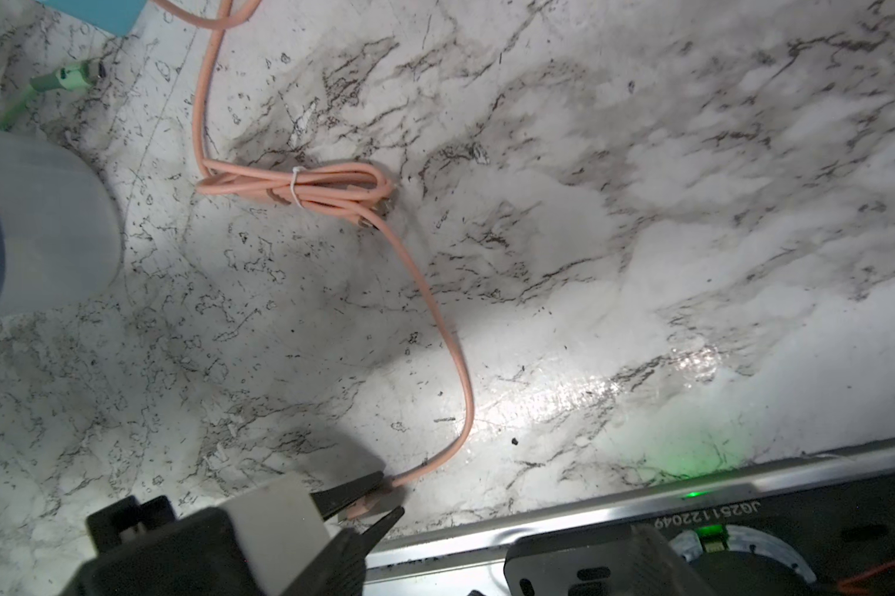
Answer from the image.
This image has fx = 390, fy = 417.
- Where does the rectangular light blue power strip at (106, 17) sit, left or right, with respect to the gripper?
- Left.
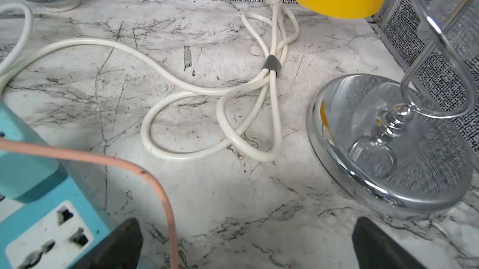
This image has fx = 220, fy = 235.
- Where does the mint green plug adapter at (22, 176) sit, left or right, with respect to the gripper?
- Left.
